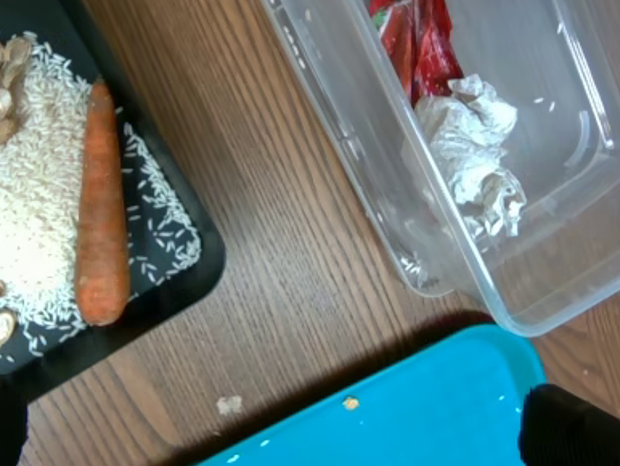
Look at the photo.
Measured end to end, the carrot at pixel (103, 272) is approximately 12.4 cm.
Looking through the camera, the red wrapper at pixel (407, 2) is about 29.0 cm away.
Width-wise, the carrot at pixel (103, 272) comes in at 2.1 cm.
